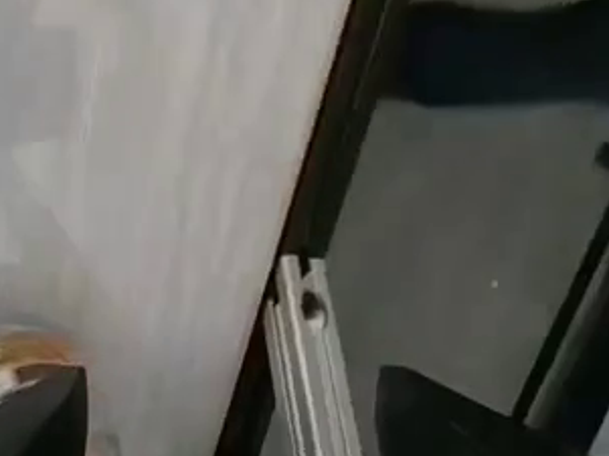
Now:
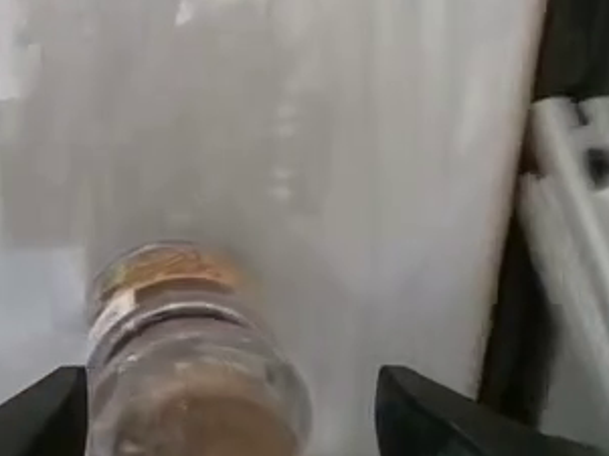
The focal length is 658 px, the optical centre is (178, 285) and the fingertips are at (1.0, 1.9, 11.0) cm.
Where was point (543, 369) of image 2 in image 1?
[259, 435]
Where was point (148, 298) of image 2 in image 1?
[25, 378]
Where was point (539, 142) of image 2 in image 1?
[278, 281]
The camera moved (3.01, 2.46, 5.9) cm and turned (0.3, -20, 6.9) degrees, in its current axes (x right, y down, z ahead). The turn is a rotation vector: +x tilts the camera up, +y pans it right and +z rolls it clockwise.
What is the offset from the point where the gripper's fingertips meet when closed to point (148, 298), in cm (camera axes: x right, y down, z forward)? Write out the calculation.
Same point in image 1: (25, 378)
Lens distortion: small
Without the rotation = (25, 378) rotated by (-0.3, 20, -6.9) degrees = (269, 384)
Disparity in x = 269 − 148 = 121 px
Pixels from centre = 269 − 178 = 91 px
Depth = (focal length × move right − pixels from centre × move ahead) / disparity = (658 × 3.01 − 91 × 5.9) / 121 = (1980.58 − 536.9) / 121 = 1443.68 / 121 = 11.9 cm
Right of the camera = (x − centre x) × depth / focal length = (148 − 178) × 11.9 / 658 = -0.5 cm
Down from the camera = (y − centre y) × depth / focal length = (298 − 285) × 11.9 / 658 = 0.2 cm
Offset = (right, down, depth) − fingertips = (-0.5, 0.2, 11.9) − (1.0, 1.9, 11.0) = (-1.5, -1.7, 0.9) cm
Between the fingers? maybe
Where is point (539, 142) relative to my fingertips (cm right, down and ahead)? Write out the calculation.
Same point in image 1: (278, 281)
Lens distortion: small
Without the rotation = (278, 281) rotated by (-0.3, 20, -6.9) degrees = (536, 256)
Disparity in y = 256 − 142 = 114 px
Pixels from centre = 256 − 285 = -29 px
Depth = (focal length × move down − pixels from centre × move ahead) / disparity = (658 × 2.46 − (-29) × 5.9) / 114 = (1618.68 − (-171.1)) / 114 = 1789.78 / 114 = 15.7 cm
Right of the camera = (x − centre x) × depth / focal length = (539 − 178) × 15.7 / 658 = 8.6 cm
Down from the camera = (y − centre y) × depth / focal length = (142 − 285) × 15.7 / 658 = -3.4 cm
Offset = (right, down, depth) − fingertips = (8.6, -3.4, 15.7) − (1.0, 1.9, 11.0) = (7.6, -5.3, 4.7) cm
Between the fingers? no
